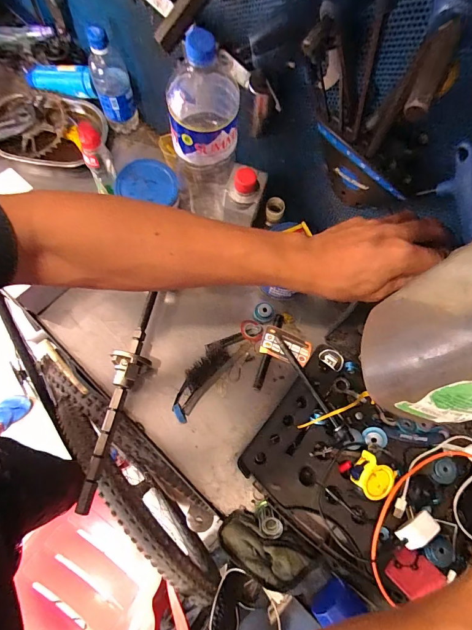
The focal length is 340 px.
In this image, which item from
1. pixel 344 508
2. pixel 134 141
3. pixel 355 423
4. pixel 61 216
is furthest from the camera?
pixel 134 141

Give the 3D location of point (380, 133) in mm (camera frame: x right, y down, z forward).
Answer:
(136, -167, 348)

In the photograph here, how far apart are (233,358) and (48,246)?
1.193 ft

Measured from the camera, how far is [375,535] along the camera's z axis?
0.43 m

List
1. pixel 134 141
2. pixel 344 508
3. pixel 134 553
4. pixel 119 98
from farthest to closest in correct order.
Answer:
pixel 134 553 > pixel 134 141 > pixel 119 98 > pixel 344 508

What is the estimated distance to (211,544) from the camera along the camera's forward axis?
114.6 cm

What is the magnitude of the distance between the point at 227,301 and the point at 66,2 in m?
0.65

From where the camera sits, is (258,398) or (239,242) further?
(258,398)

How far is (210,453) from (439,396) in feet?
1.53

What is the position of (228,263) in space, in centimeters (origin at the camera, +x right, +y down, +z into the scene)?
(-0.7, -4.4, 32.0)

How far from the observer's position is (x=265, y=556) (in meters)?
0.45

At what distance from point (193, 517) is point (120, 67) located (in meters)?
1.12

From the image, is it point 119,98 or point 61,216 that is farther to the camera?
point 119,98

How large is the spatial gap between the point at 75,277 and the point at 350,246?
25.1 centimetres

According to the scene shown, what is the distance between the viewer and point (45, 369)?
80.3 cm

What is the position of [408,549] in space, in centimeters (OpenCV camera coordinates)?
(24.0, 32.6, 43.6)

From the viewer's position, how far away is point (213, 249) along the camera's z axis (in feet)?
1.03

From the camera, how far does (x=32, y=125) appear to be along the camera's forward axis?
681mm

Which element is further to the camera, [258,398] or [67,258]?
[258,398]

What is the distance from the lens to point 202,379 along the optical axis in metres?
0.55

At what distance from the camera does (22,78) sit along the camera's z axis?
75.4 centimetres

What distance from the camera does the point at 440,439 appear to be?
501 millimetres

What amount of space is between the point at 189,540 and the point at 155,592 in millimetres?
252
